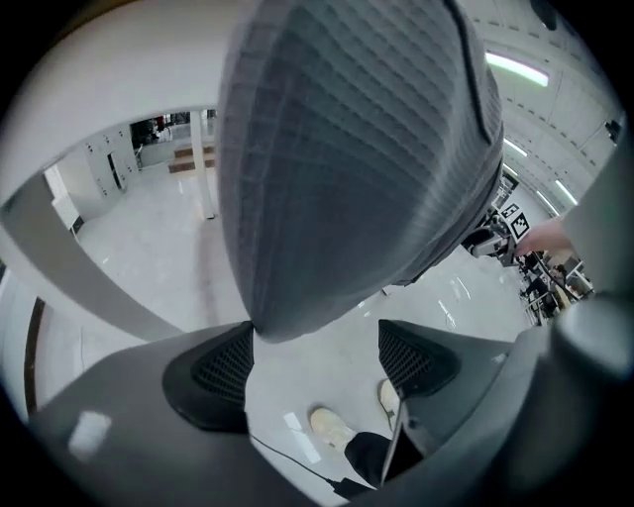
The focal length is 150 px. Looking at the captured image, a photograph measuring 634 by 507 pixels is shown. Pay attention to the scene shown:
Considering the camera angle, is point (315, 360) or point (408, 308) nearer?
point (315, 360)

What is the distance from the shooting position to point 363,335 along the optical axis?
26.60 inches

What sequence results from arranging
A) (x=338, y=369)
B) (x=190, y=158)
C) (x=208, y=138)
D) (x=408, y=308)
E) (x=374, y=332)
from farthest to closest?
(x=208, y=138), (x=190, y=158), (x=408, y=308), (x=374, y=332), (x=338, y=369)

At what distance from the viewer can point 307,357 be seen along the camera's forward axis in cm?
55.9

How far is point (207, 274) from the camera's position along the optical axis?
0.688 meters

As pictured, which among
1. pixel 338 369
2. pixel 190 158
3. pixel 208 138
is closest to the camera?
pixel 338 369

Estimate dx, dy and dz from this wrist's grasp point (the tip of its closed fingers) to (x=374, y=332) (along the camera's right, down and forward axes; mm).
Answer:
(307, 371, 588)

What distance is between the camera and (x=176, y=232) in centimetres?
79.8

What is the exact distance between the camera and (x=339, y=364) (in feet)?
1.848

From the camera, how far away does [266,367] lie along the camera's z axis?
1.633 feet

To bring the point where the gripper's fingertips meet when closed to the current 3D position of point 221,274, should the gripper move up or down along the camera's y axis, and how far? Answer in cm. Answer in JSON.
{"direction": "down", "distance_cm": 7.0}

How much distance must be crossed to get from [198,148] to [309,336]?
115.2 cm

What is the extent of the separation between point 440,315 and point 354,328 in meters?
0.750

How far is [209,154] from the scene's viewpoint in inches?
59.77

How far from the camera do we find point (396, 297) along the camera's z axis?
87.2 centimetres

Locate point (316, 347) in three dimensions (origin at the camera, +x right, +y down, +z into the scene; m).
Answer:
(0.008, 0.425, 0.596)

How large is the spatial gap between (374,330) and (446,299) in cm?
80.7

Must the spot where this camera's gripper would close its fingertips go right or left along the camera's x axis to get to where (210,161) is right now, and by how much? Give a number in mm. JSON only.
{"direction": "left", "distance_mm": 1302}

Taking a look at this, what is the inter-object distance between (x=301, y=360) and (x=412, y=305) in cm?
78.0

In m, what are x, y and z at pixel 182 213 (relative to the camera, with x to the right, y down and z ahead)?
(-1.024, -0.296, 0.919)

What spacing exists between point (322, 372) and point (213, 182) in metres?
1.776

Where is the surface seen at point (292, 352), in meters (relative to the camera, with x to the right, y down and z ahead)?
(-0.094, 0.428, 0.562)

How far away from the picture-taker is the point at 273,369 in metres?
0.500

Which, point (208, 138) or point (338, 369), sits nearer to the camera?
point (338, 369)

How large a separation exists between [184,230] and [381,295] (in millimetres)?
1366

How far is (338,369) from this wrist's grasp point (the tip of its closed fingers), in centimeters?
64.5
